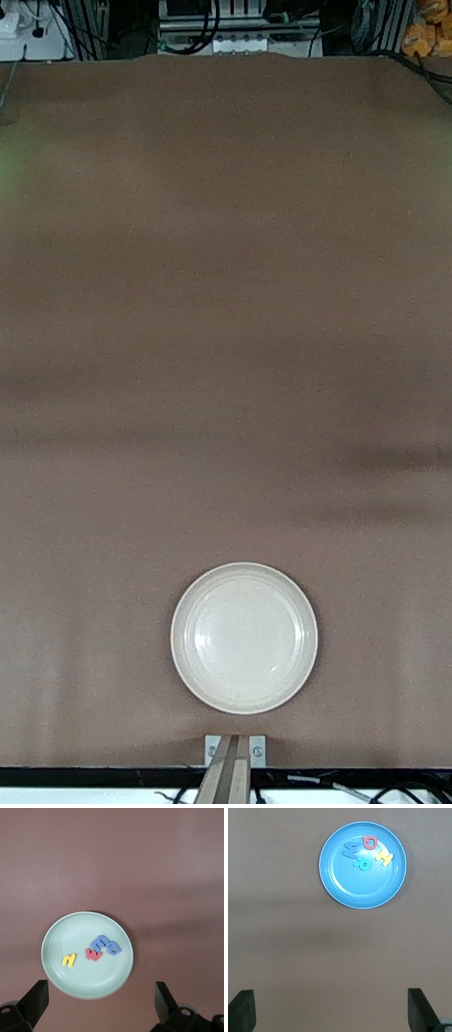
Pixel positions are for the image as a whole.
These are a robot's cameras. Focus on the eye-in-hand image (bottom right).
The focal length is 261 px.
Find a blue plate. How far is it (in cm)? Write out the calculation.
Location: (361, 886)
Edge pixels: (362, 821), (362, 909)
Span in the image = 909 − 821 = 88 px
True span ≈ 19.8 cm
Depth = focal length × true span / span in the image = 261 × 19.8 / 88 = 58.7 cm
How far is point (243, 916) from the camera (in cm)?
65.0
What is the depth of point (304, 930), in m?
0.641
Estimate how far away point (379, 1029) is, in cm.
65.2
